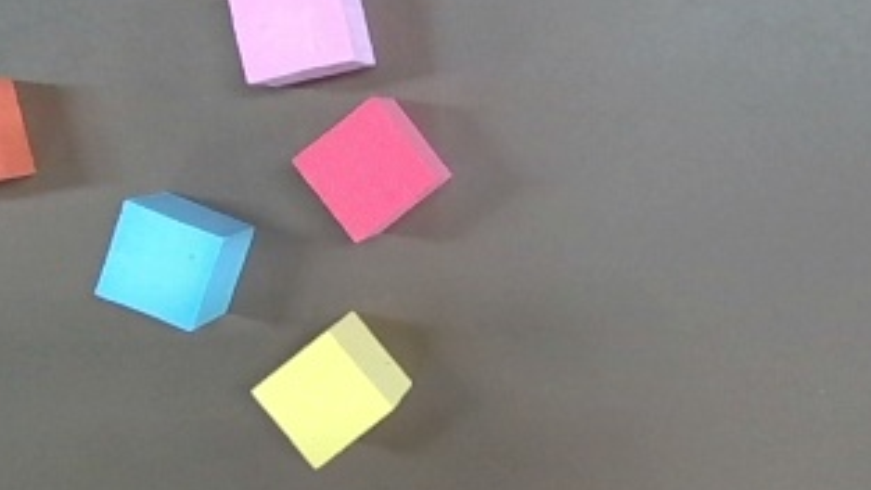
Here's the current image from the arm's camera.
Query: How wide is the yellow matte foam cube at pixel (340,382) where the fingers would close on it? Round it. Say it as you would aloud.
Result: Three inches
Query: How far would I have to move to get from the yellow matte foam cube at pixel (340,382) to the pink cube at pixel (296,18) in a straight line? Round it. Say it as you would aloud.
Result: Eight inches
Query: depth from camera for the yellow matte foam cube at pixel (340,382)
Round it. Say it as you would aloud.
Result: Twenty-five inches
